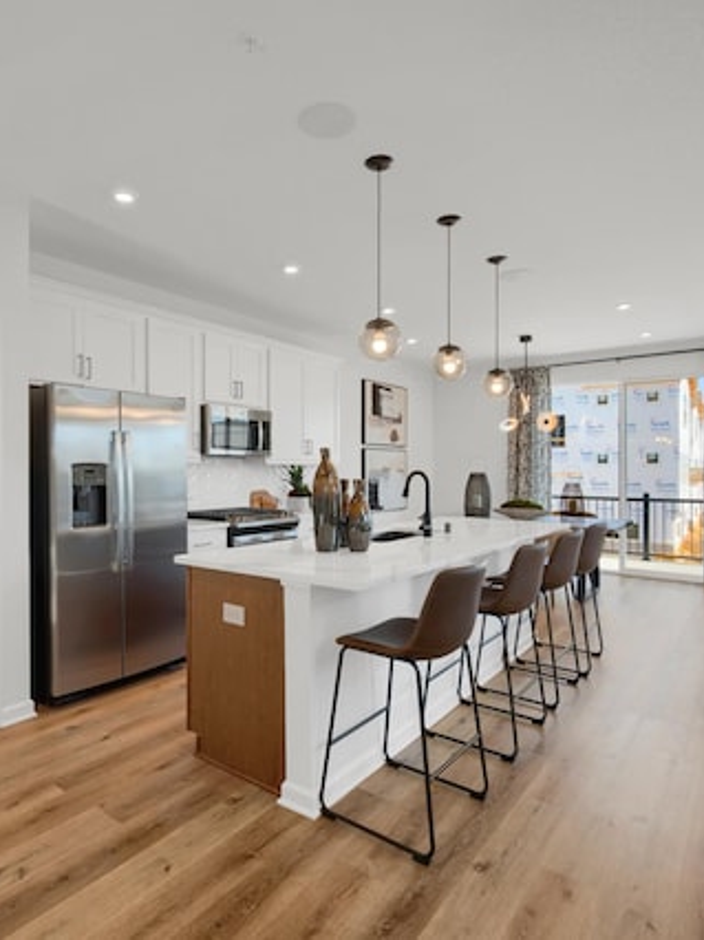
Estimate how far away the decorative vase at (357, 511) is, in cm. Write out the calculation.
Endpoints: (358, 479), (358, 552)
Physical size ≈ 33.0 cm
Size in pixels = 552 - 479 = 73 px
Focal length ≈ 620 px
Depth = focal length × physical size / size in pixels = 620 × 33.0 / 73 = 280.3 cm
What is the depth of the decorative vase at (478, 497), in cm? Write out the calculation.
Endpoints: (478, 471), (478, 517)
Physical size ≈ 31.2 cm
Size in pixels = 517 - 471 = 46 px
Depth = focal length × physical size / size in pixels = 620 × 31.2 / 46 = 420.5 cm
